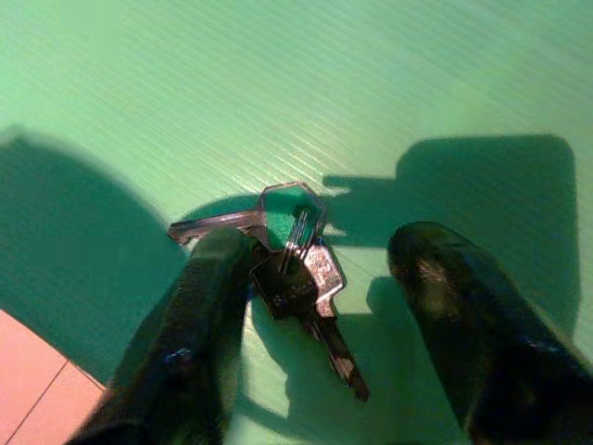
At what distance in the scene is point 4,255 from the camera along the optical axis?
126mm

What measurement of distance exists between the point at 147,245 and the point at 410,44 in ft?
0.34

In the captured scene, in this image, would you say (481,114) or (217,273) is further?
(481,114)

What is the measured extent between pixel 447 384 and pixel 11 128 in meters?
0.15

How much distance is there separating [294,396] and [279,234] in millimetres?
49

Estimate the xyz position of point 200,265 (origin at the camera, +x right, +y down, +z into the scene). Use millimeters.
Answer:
(-24, 11, 94)

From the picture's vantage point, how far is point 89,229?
4.87 inches

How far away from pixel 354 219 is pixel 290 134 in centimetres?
3.3

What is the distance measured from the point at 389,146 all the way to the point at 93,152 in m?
0.10

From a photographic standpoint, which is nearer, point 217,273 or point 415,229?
point 217,273

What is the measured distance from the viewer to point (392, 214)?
0.370 ft

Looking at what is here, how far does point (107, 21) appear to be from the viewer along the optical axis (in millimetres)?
127

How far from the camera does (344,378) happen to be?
0.340 ft

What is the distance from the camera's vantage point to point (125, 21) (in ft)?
0.42

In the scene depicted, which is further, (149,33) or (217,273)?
(149,33)

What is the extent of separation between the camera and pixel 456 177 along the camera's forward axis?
0.11m

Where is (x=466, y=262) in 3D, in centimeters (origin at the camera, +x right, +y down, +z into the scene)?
(3.5, 0.9, 7.7)

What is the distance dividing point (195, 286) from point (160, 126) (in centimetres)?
7.3

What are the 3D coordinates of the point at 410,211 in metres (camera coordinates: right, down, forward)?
(0.034, -0.002, 0.113)

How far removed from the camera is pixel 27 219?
0.13m

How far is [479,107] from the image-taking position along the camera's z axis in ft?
0.37
